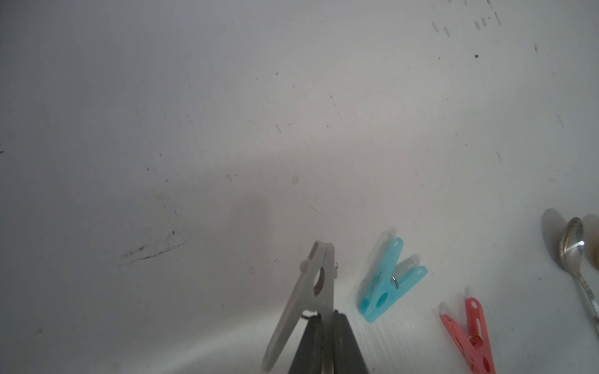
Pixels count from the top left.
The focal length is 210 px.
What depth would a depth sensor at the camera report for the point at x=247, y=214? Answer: 5.5 in
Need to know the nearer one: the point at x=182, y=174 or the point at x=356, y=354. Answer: The point at x=356, y=354
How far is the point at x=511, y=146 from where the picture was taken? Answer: 8.0 in
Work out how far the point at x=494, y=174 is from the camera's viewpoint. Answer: 7.6 in
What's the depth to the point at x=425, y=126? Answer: 7.2 in
